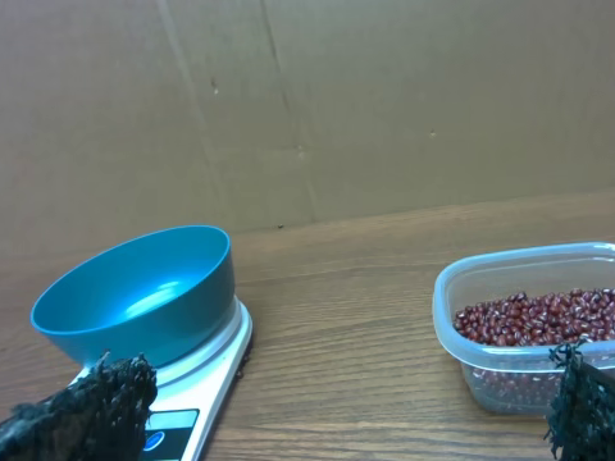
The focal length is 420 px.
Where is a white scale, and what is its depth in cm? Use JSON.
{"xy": [196, 378], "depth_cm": 34.4}
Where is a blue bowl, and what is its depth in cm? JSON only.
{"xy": [90, 307], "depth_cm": 39.5}
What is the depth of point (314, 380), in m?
0.350
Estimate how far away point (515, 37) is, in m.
0.510
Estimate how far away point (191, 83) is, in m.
0.582
